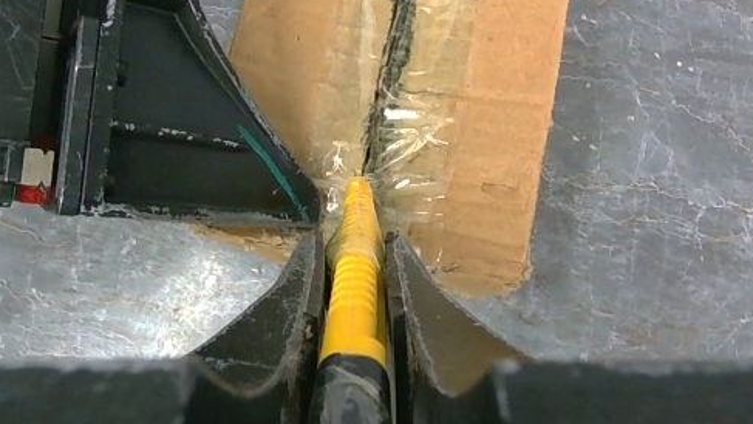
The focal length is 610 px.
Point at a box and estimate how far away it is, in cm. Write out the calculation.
Location: (396, 48)
Edges: (243, 7), (558, 54)
Apparent size = sqrt((558 - 243)^2 + (54 - 7)^2) = 318 px
Real size: about 11.2 cm
Depth = focal length * real size / apparent size = 610 * 11.2 / 318 = 21.5 cm
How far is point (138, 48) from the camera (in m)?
0.168
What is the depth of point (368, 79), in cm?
21.7
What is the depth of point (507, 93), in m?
0.208
